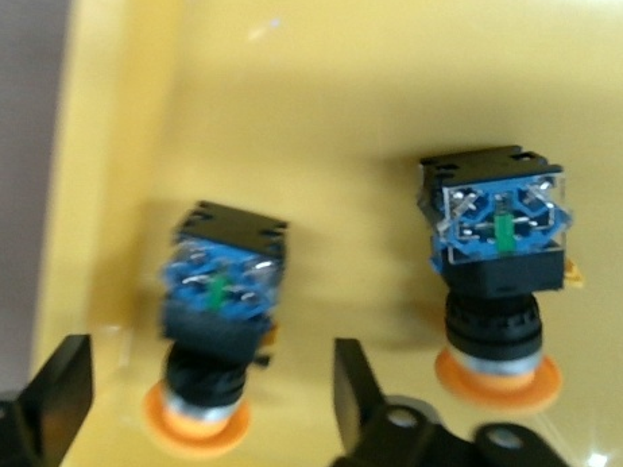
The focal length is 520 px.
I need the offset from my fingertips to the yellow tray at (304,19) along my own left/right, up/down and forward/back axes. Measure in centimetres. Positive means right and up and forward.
[2.7, 10.6, 0.9]
